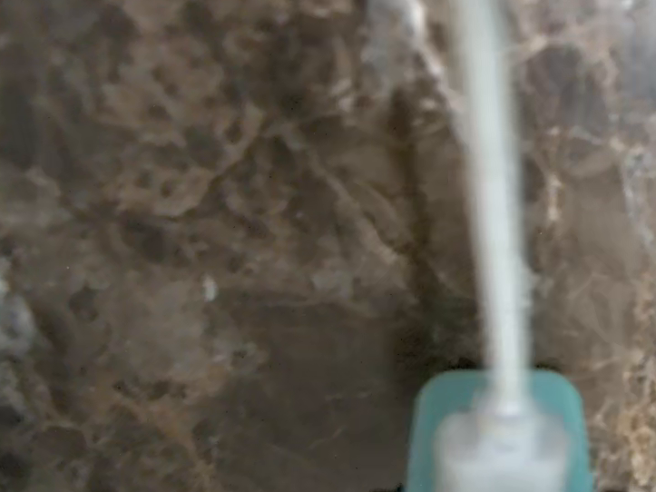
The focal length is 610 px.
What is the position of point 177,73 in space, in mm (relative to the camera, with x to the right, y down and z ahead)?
(-18, -21, 84)

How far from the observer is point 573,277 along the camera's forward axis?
0.088m

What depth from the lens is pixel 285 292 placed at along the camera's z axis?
10.0 cm

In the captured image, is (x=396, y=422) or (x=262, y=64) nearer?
(x=262, y=64)

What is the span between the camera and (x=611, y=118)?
7.4 centimetres

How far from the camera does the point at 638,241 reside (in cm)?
8.3

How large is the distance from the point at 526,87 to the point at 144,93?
0.049 m

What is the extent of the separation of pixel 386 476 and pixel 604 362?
0.151ft

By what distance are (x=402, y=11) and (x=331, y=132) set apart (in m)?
0.019

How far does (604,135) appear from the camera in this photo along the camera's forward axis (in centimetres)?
7.5

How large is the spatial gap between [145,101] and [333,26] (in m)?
0.027

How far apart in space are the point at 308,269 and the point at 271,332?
0.045ft

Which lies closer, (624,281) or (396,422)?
(624,281)

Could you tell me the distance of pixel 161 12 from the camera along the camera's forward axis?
0.080 metres

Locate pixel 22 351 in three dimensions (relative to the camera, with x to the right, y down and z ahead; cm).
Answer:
(-4.6, 1.5, 11.6)

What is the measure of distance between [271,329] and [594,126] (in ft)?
0.192

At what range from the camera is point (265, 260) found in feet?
0.319

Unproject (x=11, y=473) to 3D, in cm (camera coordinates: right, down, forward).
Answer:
(-5.3, 3.7, 13.4)

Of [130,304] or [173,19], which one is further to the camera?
[130,304]

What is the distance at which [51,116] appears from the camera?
0.298 ft

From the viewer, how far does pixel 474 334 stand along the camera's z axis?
9.8cm
